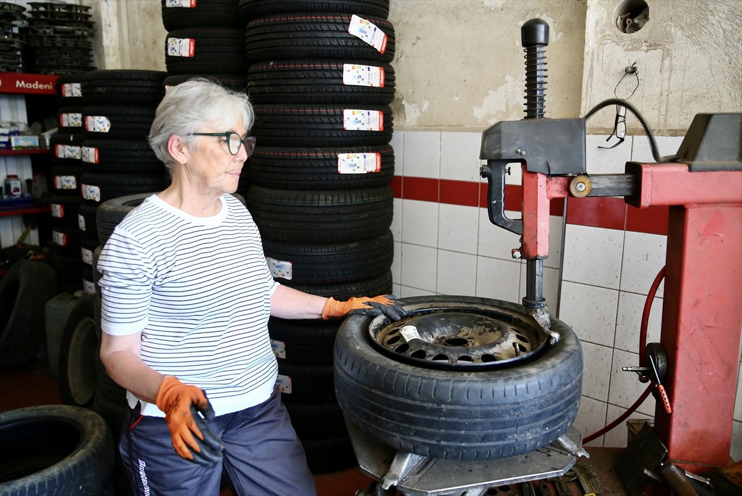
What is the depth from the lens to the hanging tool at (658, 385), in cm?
161.4
